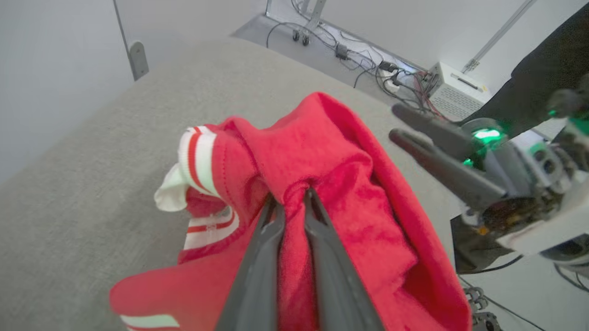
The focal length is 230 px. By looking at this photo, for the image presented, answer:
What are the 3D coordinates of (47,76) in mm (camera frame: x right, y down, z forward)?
(-317, -107, 278)

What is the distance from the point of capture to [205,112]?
0.326 m

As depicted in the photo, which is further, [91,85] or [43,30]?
[91,85]

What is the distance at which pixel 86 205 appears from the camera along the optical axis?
215mm

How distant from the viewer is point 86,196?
22.0 centimetres

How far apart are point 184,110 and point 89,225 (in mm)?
176

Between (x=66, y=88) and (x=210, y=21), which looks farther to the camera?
(x=210, y=21)

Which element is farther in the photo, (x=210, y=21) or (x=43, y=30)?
(x=210, y=21)

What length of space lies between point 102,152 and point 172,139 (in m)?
0.076

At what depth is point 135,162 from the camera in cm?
26.0

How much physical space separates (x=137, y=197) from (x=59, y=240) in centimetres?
6.9

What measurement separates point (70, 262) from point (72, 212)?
49 mm

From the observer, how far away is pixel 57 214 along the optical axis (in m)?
0.202

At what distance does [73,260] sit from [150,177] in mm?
98

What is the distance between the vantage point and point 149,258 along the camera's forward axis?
0.662ft

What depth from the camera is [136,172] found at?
251 millimetres

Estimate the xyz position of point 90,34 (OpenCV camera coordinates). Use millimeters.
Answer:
(-286, -177, 309)

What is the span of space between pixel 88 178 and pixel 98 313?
5.32 inches

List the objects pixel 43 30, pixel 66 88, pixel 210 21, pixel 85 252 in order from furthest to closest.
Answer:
pixel 210 21 → pixel 66 88 → pixel 43 30 → pixel 85 252

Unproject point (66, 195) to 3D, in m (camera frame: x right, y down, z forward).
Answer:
(-0.223, 0.036, 0.215)

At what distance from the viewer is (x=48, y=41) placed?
0.262 metres

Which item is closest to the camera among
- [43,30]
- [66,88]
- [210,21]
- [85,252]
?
[85,252]

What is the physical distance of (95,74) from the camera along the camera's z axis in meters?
0.342
